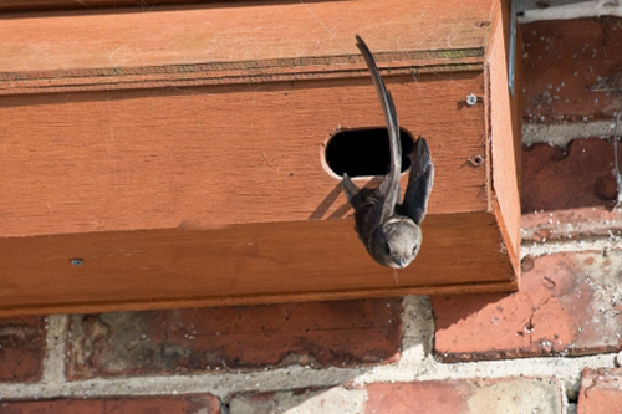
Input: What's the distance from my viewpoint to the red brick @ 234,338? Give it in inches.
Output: about 43.7 in
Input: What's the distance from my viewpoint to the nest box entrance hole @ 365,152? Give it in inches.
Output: about 44.8 in
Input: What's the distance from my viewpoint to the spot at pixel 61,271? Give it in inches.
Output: about 41.6 in
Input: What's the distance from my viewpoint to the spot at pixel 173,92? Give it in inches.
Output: about 39.2 in
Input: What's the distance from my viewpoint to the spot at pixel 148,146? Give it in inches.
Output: about 39.2 in
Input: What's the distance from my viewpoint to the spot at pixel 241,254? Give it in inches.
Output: about 40.7 in
